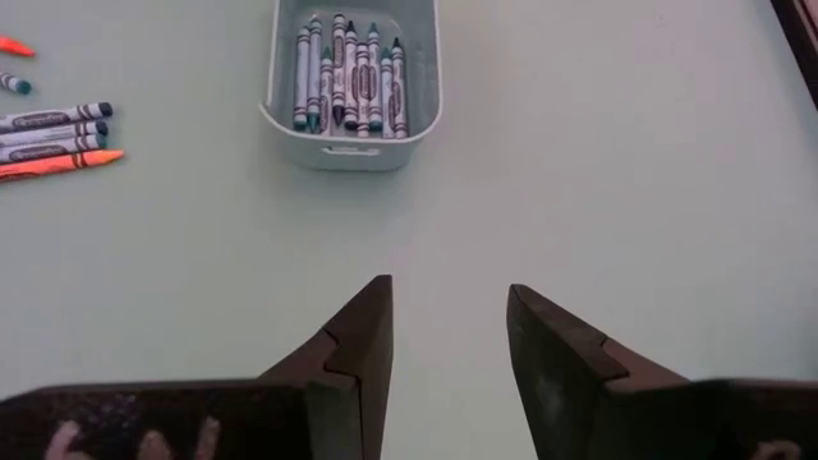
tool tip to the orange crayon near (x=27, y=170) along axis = 141 millimetres
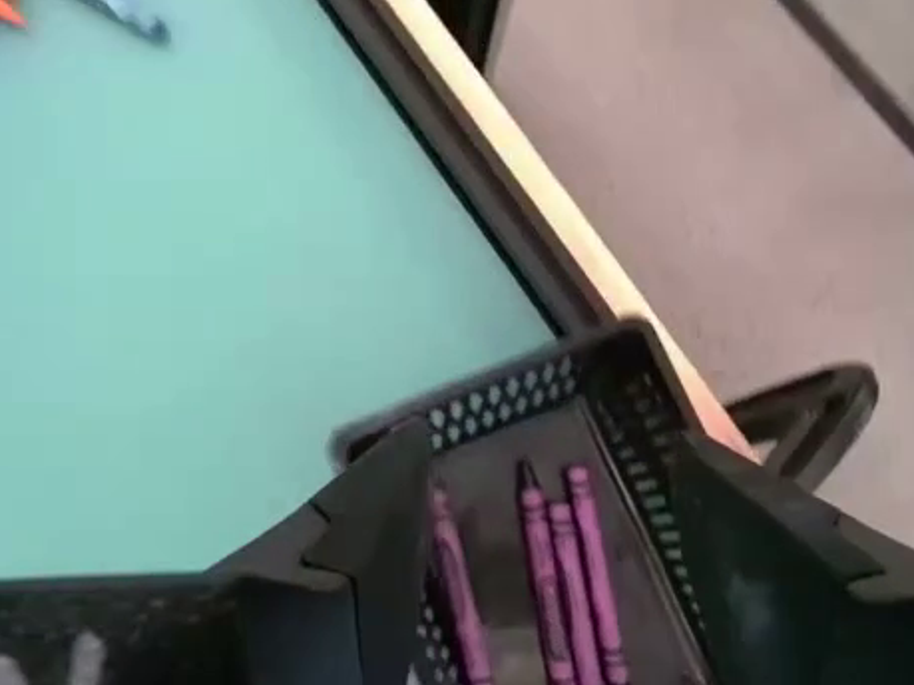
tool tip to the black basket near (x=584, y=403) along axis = 137 millimetres
